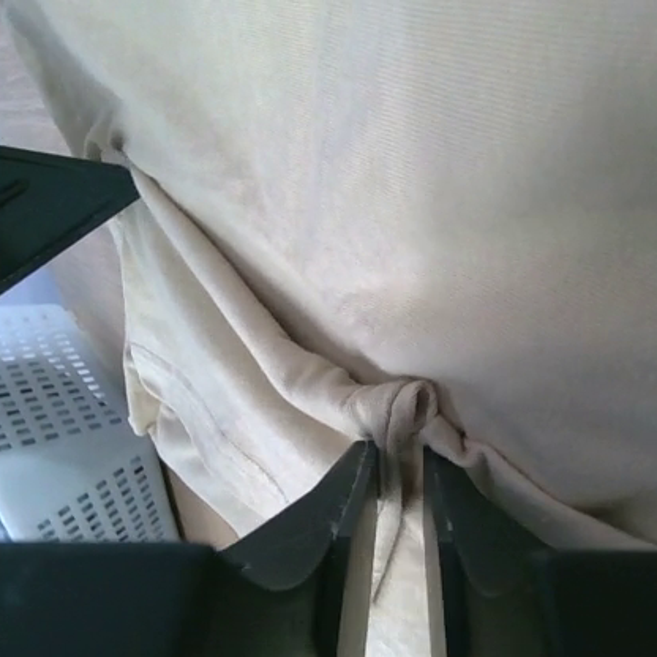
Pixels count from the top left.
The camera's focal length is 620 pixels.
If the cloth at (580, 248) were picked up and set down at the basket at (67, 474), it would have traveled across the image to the left.
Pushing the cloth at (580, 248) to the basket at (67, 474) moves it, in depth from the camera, farther
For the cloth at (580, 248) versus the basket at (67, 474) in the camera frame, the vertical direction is up.
